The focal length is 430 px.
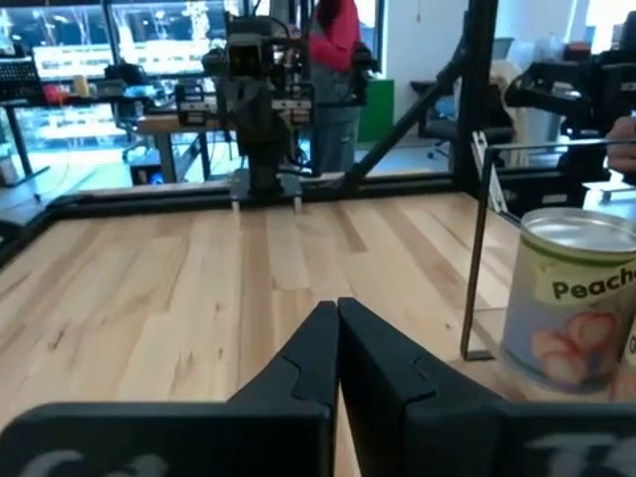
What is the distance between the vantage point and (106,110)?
3.778 meters

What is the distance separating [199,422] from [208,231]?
635mm

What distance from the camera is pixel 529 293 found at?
0.862 ft

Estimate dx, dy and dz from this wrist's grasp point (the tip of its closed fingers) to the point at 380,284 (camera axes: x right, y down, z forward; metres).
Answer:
(0.067, 0.032, 0.384)

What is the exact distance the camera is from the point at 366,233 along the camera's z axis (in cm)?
62.6

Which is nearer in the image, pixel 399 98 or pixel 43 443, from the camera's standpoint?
pixel 43 443

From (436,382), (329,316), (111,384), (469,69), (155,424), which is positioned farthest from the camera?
(469,69)

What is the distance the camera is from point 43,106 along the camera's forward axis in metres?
3.428

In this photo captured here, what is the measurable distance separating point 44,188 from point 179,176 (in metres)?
2.098

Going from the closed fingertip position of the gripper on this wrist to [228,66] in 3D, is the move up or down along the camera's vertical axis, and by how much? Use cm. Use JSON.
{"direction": "up", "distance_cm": 24.1}

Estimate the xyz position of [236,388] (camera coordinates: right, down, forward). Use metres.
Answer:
(-0.066, 0.120, 0.339)

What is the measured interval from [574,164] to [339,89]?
4.454 feet

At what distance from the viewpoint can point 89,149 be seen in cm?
389.1

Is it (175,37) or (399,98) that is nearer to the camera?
(175,37)

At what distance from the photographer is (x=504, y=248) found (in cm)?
57.4

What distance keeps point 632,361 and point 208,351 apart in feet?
1.005

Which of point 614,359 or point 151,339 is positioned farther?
point 151,339

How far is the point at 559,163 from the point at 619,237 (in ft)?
2.211

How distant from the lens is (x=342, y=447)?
11.37 inches

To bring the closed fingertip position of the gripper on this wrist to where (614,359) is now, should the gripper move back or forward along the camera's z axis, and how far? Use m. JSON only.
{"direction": "forward", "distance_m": 0.148}

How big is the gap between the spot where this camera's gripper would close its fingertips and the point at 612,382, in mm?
212

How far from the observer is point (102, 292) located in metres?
0.481

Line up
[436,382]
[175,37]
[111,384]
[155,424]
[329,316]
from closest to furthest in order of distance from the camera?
[155,424] → [436,382] → [329,316] → [111,384] → [175,37]

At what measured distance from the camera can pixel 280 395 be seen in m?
0.059

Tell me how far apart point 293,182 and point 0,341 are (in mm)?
501

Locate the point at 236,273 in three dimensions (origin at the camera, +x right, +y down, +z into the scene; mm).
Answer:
(-100, 43, 519)

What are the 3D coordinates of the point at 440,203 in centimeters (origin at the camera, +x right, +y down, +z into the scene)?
(20.7, -6.0, 74.3)
